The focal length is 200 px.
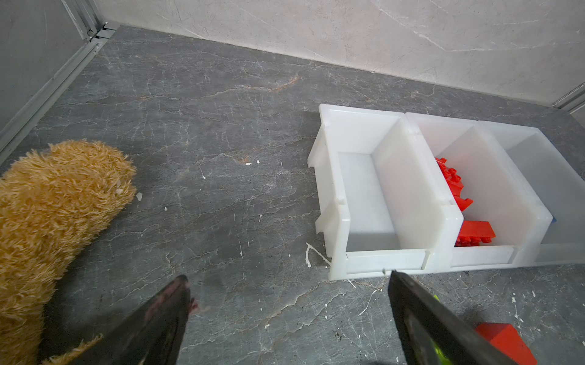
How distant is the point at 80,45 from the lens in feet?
1.21

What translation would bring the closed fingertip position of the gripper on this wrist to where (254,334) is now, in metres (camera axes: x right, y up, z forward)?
(-0.035, -0.089, 0.097)

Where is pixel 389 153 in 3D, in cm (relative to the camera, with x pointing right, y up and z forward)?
(13.6, 2.9, 28.6)

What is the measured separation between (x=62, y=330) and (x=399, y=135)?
1.262 feet

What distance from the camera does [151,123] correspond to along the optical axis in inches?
11.35

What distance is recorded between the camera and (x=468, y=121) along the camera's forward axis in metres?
0.29

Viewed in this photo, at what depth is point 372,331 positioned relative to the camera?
21.1cm

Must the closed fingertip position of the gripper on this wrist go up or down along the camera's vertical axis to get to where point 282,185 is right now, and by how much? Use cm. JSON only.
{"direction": "up", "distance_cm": 3.8}

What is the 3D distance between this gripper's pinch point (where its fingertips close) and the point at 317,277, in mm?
145

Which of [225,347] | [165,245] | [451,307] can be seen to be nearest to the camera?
[225,347]

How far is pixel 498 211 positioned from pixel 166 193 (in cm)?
41.0

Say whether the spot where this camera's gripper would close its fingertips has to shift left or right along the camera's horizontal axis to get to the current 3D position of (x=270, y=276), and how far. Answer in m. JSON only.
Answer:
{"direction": "left", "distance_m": 0.023}

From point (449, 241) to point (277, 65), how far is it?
38.6 centimetres

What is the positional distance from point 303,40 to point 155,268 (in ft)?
1.49

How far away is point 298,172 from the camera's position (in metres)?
0.29

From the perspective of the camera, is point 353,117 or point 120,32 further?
point 120,32

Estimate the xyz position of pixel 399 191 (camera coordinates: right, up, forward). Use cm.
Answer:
(13.9, -2.0, 26.5)

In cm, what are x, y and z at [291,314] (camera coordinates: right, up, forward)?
(-0.1, -13.1, 20.5)

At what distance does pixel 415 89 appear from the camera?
0.46 meters

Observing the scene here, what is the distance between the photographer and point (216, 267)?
0.21 metres

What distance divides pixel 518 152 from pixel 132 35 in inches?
27.22

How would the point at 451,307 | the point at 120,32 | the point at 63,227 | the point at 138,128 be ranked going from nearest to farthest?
1. the point at 63,227
2. the point at 451,307
3. the point at 138,128
4. the point at 120,32

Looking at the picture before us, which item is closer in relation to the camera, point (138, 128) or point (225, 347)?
point (225, 347)

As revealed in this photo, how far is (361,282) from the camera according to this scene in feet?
0.76

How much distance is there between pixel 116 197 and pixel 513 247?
1.373 feet

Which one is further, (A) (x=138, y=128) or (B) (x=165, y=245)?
(A) (x=138, y=128)

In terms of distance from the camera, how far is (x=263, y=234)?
240 millimetres
